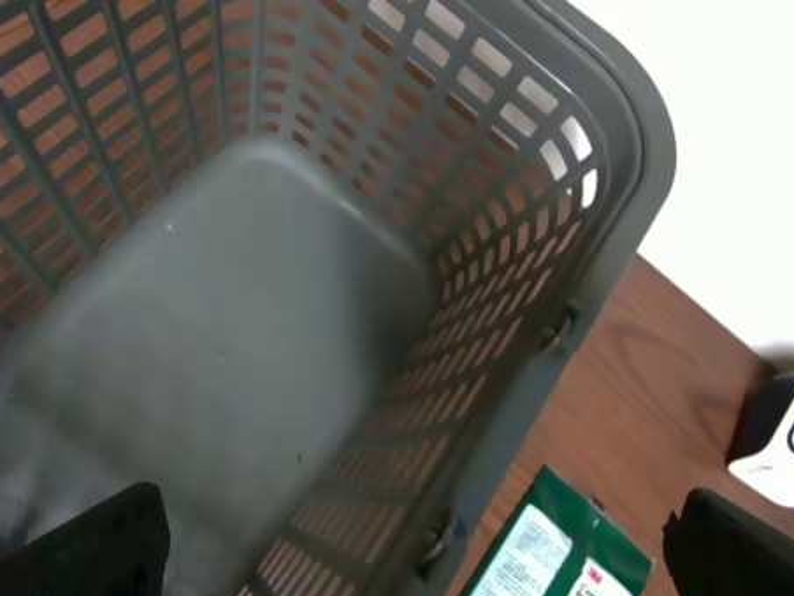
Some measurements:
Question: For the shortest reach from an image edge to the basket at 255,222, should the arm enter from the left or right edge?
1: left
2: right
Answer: 1

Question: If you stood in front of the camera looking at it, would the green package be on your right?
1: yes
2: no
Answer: 2

